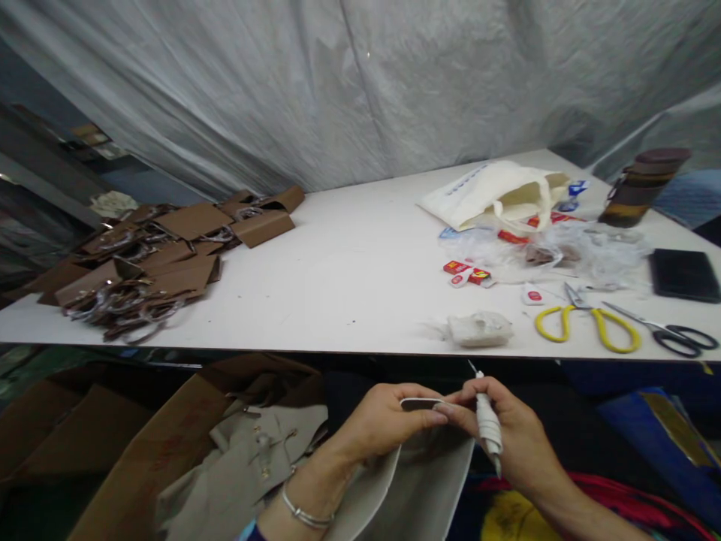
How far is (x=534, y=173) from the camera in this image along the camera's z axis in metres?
0.640

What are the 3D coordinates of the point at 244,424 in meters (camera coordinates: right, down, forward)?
(-0.397, 0.709, 0.832)

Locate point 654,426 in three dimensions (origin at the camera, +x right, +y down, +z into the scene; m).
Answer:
(0.459, 0.323, 0.343)

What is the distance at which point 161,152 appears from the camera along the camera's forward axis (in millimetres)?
1387

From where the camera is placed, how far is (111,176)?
156.0 cm

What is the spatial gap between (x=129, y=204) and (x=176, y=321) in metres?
1.524

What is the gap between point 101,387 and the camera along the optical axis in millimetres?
1129

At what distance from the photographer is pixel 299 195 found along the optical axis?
1378mm

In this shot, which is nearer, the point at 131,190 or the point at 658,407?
the point at 658,407

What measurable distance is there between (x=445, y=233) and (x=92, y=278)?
1.194m

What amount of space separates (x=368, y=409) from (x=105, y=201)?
2291mm

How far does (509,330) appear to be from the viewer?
37.9cm

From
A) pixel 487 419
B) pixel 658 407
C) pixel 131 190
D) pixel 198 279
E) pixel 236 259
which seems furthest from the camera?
pixel 131 190

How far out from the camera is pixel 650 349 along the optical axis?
1.114ft

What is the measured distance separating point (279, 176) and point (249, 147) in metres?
0.226

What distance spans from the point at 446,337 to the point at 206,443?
920 mm

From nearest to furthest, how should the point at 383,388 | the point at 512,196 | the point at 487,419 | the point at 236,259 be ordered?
the point at 487,419, the point at 383,388, the point at 512,196, the point at 236,259

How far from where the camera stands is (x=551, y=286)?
18.72 inches

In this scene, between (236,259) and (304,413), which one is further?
(236,259)

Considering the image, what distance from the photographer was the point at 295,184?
143.2 centimetres

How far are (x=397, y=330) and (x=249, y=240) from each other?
81.5cm

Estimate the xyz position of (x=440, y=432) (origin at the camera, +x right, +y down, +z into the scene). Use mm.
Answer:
(119, 316, 338)

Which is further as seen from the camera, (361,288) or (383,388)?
(361,288)
